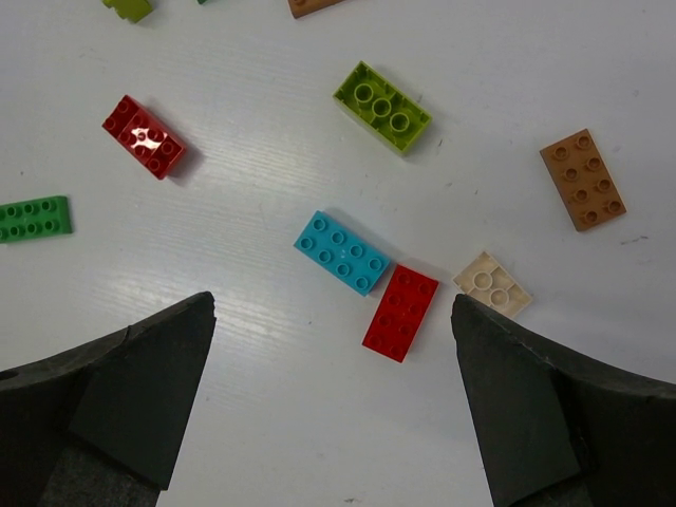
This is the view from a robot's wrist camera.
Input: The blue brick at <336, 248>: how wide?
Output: 3.1 cm
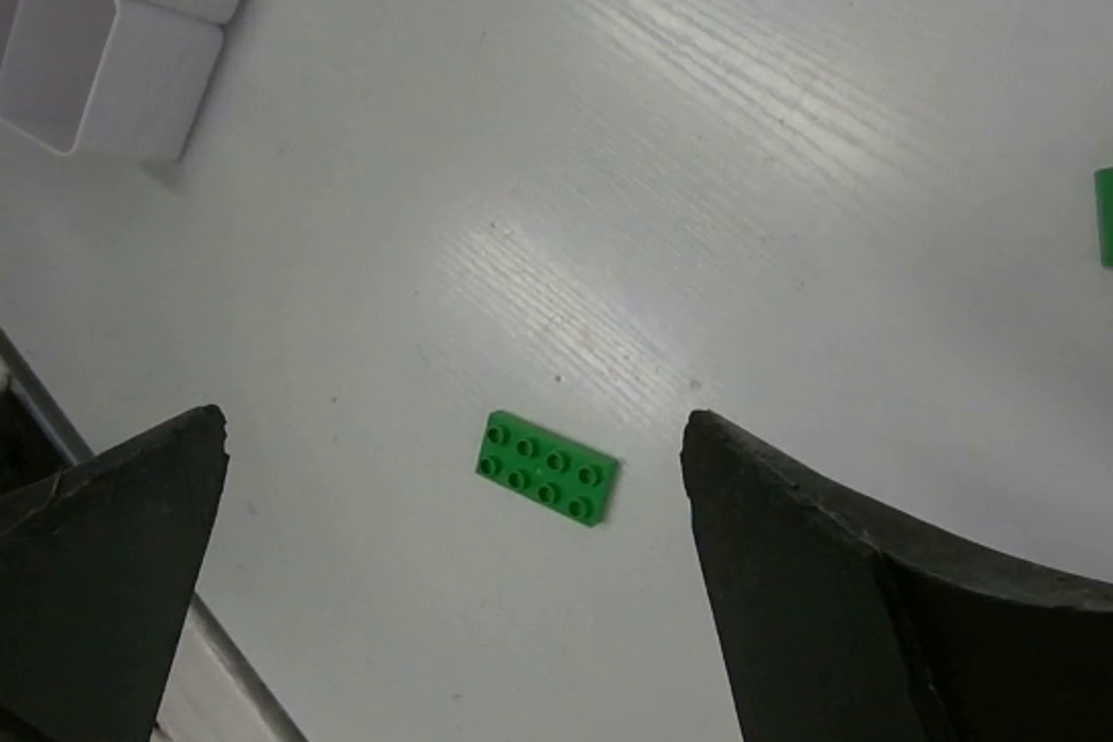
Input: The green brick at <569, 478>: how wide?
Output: 3.2 cm
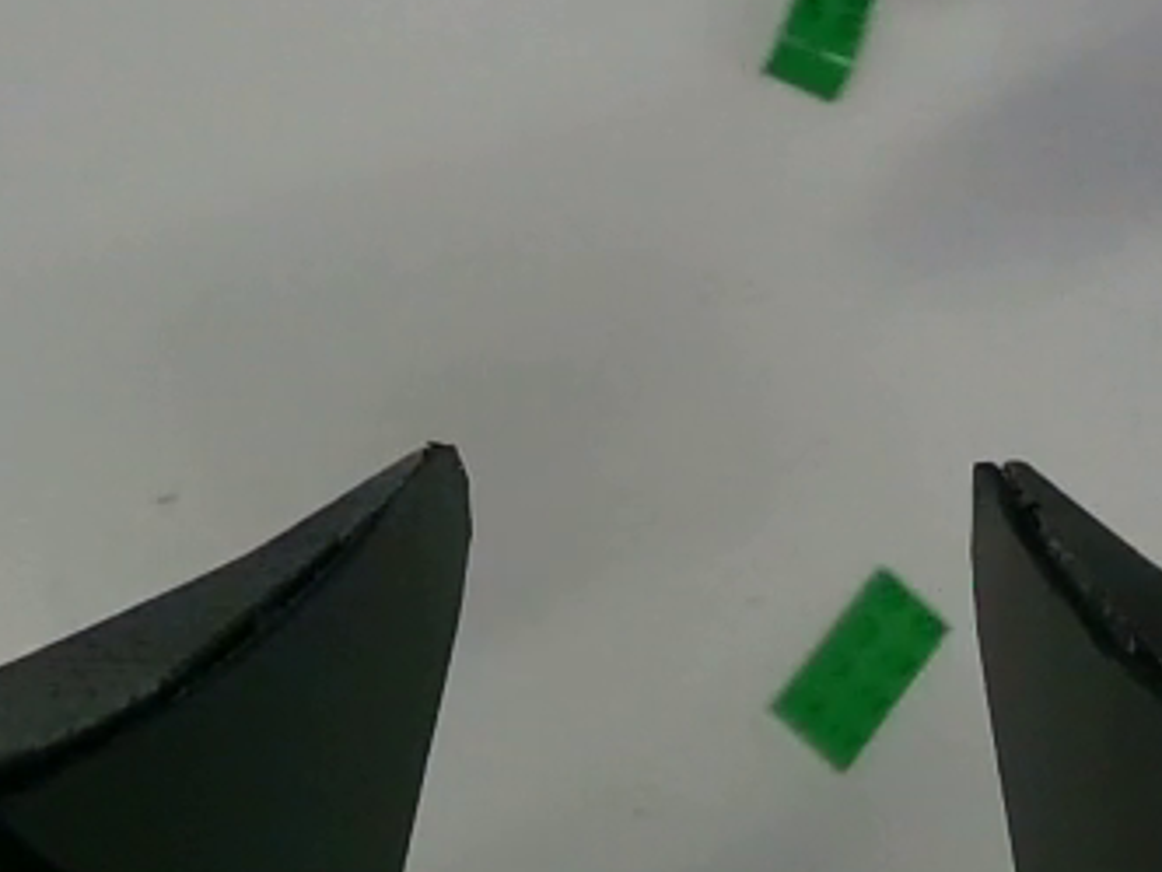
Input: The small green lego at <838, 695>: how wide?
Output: 3.1 cm
